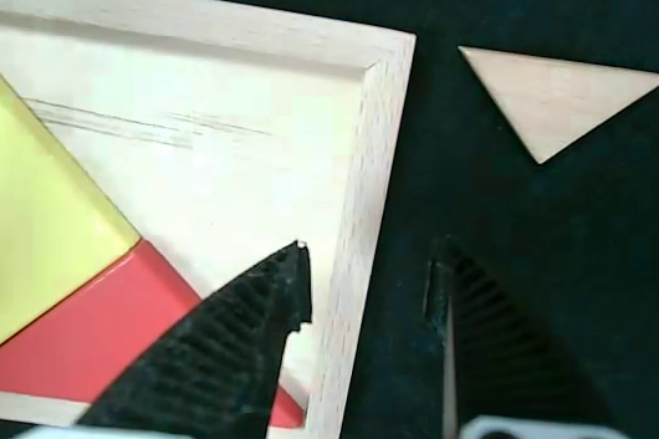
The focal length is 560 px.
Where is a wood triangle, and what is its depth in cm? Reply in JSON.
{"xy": [557, 97], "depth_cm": 13.2}
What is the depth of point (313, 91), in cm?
13.8
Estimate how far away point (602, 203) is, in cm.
14.8
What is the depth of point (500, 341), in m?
0.096
